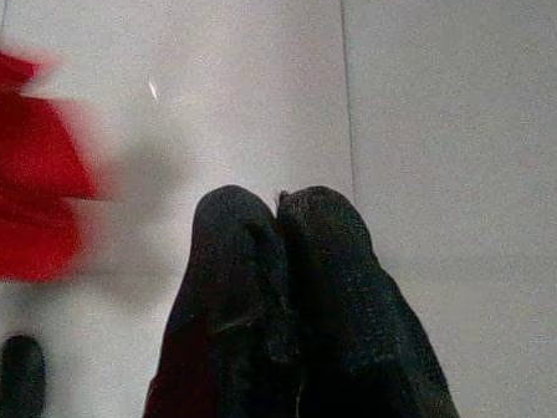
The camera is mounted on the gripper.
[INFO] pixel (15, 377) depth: 22.6 inches.
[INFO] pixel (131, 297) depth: 25.7 inches.
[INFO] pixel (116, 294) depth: 25.7 inches.
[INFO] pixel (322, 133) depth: 28.7 inches.
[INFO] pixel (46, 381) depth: 24.3 inches.
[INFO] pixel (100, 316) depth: 25.4 inches.
